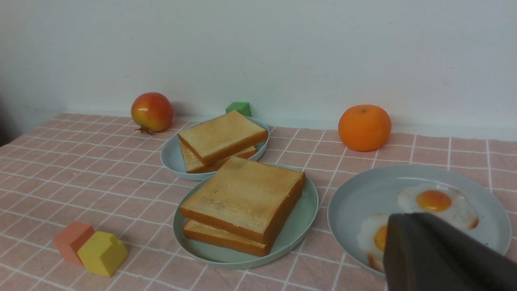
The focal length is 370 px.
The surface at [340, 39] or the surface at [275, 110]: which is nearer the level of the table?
The one that's lower is the surface at [275, 110].
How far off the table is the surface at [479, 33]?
The surface at [479, 33] is 146 mm above the table.
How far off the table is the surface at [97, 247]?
The surface at [97, 247] is 36 mm above the table.
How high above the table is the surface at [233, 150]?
Measured up from the table, the surface at [233, 150] is at 25 mm.
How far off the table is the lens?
The lens's height over the table is 316 mm.
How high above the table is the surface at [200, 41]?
Relative to the table, the height of the surface at [200, 41] is 155 mm.
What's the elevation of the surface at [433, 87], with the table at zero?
The surface at [433, 87] is 66 mm above the table.
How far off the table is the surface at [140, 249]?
The surface at [140, 249] is 0 mm above the table.
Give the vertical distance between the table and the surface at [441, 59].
Relative to the table, the height of the surface at [441, 59] is 110 mm.
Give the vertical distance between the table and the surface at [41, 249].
Measured up from the table, the surface at [41, 249] is at 0 mm.
